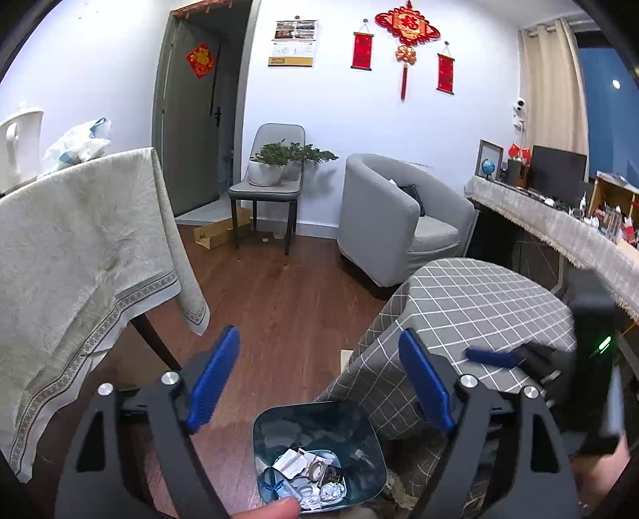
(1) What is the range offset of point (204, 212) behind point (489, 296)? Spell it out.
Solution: One thousand seven hundred eighty-eight millimetres
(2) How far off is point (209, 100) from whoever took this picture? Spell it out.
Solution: One thousand nine hundred thirty-one millimetres
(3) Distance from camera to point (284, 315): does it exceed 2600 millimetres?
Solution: No
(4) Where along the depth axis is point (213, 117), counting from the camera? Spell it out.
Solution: Two thousand ninety-five millimetres
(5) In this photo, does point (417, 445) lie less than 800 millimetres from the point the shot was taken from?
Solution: Yes
